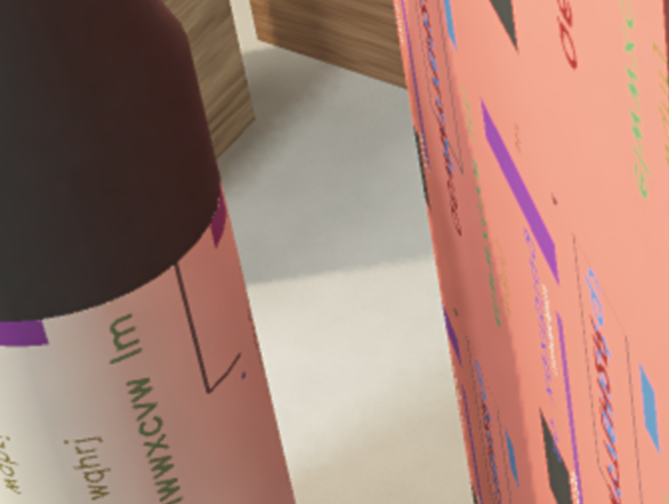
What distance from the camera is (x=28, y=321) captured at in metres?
0.461

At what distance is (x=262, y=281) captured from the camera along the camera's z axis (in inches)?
27.61

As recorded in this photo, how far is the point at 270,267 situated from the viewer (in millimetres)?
706

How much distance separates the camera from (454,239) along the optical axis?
1.640ft

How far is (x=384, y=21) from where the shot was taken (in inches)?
29.90

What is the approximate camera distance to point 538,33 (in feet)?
1.119

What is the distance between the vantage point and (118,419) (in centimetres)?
48.0

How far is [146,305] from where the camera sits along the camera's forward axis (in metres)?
0.467

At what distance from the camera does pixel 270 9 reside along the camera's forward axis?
0.798 m
